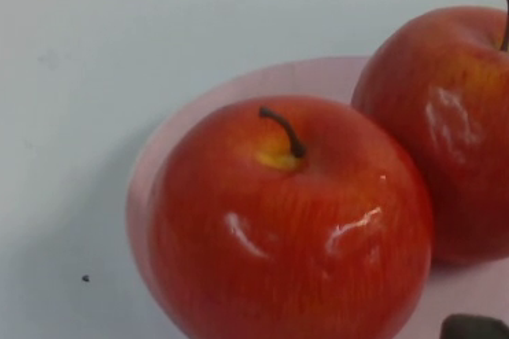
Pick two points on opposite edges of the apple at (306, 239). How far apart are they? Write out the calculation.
Physical size ~ 7.5 cm
Edge pixels: (148, 239), (431, 239)
Size in the image = 431 - 148 = 283 px
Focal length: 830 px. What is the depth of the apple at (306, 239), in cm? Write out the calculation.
Depth = focal length * physical size / size in the image = 830 * 7.5 / 283 = 22.0 cm
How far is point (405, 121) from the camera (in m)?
0.240
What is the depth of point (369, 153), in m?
0.216
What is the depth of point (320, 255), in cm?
20.0
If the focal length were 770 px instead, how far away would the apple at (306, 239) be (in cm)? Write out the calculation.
Depth = focal length * physical size / size in the image = 770 * 7.5 / 283 = 20.4 cm
